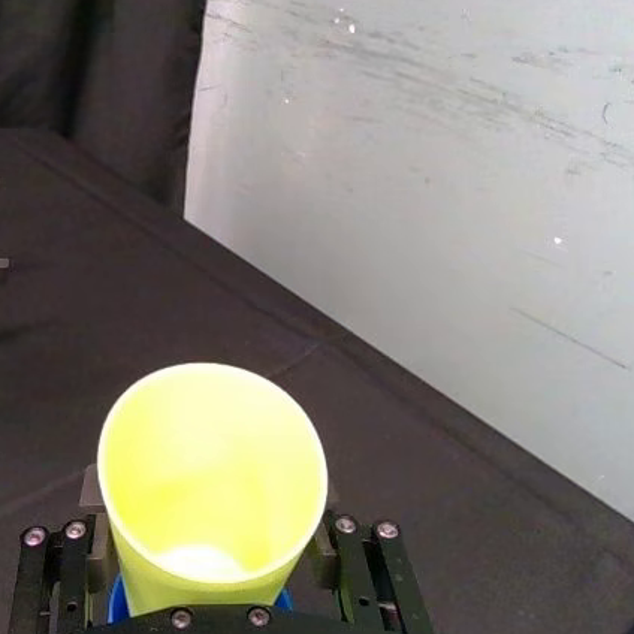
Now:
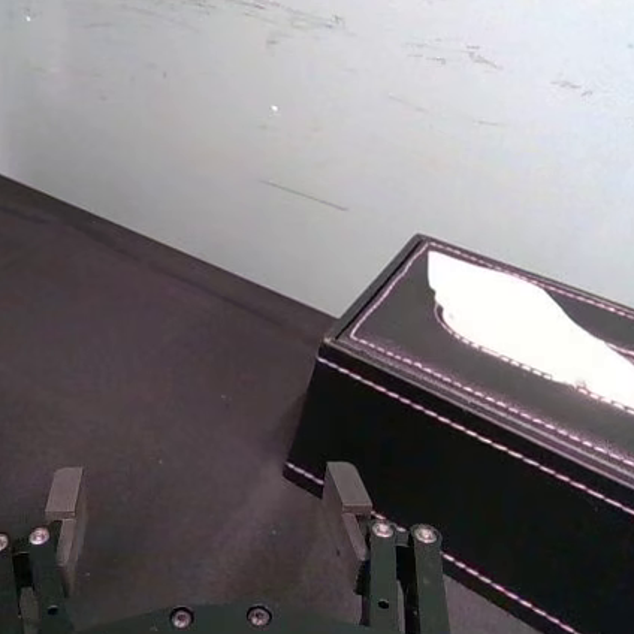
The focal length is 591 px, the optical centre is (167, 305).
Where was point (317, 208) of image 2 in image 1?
[586, 357]
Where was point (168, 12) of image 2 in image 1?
[448, 121]
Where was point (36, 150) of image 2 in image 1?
[262, 223]
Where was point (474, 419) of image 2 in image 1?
out of view
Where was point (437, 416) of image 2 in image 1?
out of view
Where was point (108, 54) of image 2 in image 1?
[366, 149]
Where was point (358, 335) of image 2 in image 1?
out of view
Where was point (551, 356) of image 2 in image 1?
out of view
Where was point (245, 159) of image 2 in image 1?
[505, 285]
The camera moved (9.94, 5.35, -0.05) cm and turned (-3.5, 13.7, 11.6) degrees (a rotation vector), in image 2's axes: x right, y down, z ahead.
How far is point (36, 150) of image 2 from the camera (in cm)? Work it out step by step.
In image 1: (262, 223)
Lens distortion: small
Corrected for the turn = (262, 223) rotated by (3.5, -13.7, -11.6) degrees = (99, 183)
Parallax in x = 99 - 36 = 63 px
Pixels from centre = 99 - 167 = -68 px
Depth = (focal length * move right - pixels from centre * move ahead) / parallax = (591 * 9.94 - (-68) * (-0.05)) / 63 = (5874.54 - 3.4) / 63 = 5871.14 / 63 = 93.2 cm
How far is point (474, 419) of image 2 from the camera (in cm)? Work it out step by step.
In image 1: out of view, so can't triangulate
Depth by eye: about 22.4 cm
